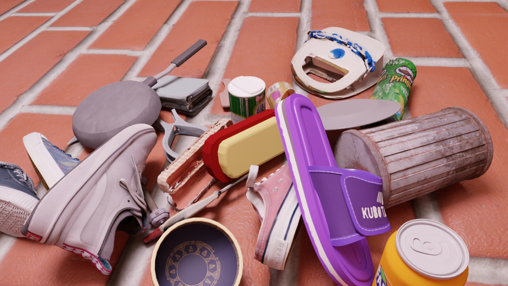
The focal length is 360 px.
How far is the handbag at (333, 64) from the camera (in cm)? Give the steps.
Endpoints: (290, 64), (382, 64)
Real size ≈ 21.5 cm
Size in the image = 382 - 290 = 92 px
Distance from the camera = focal length × real size / size in the image = 360 × 21.5 / 92 = 84.1 cm
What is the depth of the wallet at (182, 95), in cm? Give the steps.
Endpoints: (151, 87), (212, 94)
Real size ≈ 13.4 cm
Size in the image = √((212 - 151)² + (94 - 87)²) = 61 px
Distance from the camera = focal length × real size / size in the image = 360 × 13.4 / 61 = 79.1 cm
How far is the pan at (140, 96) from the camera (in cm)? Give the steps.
Endpoints: (77, 106), (206, 44)
Real size ≈ 29.8 cm
Size in the image = √((206 - 77)² + (106 - 44)²) = 143 px
Distance from the camera = focal length × real size / size in the image = 360 × 29.8 / 143 = 75.0 cm
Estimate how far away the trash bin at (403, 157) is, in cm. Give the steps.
Endpoints: (338, 166), (489, 132)
Real size ≈ 23.9 cm
Size in the image = √((489 - 338)² + (166 - 132)²) = 155 px
Distance from the camera = focal length × real size / size in the image = 360 × 23.9 / 155 = 55.5 cm
